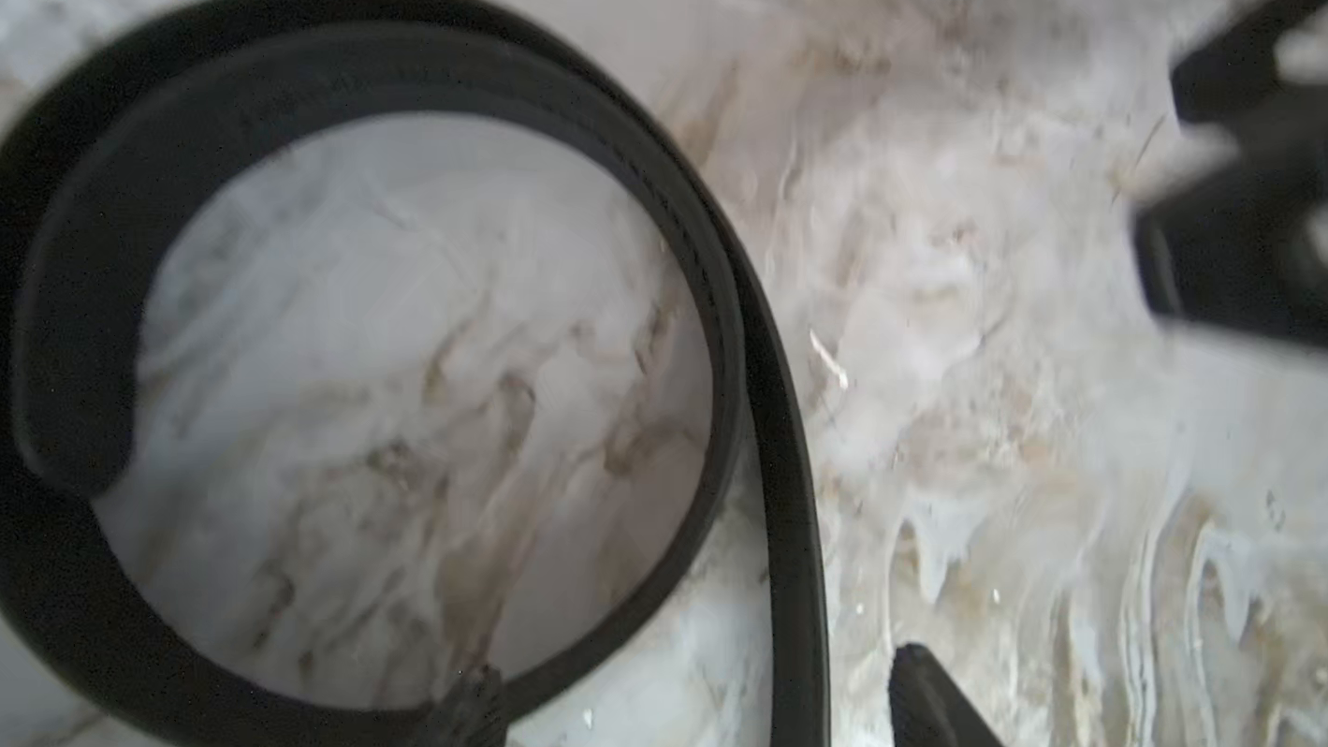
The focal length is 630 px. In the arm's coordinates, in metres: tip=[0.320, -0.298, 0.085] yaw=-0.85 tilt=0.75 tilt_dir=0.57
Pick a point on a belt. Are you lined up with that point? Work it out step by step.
Belt: at (271, 64)
Spot straight below the gripper: (643, 628)
Gap right in the picture ≈ -0.095 m
Gap up in the picture ≈ 0.126 m
Picture right, in the arm's axes = (cos(yaw), sin(yaw)) = (cos(-0.85), sin(-0.85)) = (0.660, -0.751)
Picture up, in the arm's axes = (-sin(yaw), cos(yaw)) = (0.751, 0.660)
Move = gap right × picture right + gap up × picture up = -0.095 × (0.660, -0.751) + 0.126 × (0.751, 0.660) = (0.032, 0.155) m
Goal = tip + move = (0.320, -0.298) + (0.032, 0.155) = (0.352, -0.143) m
Distance to move = √(0.032² + 0.155²) = 0.158 m
Lined up (within 0.02 m)? 0.158 ≥ 0.02, so no
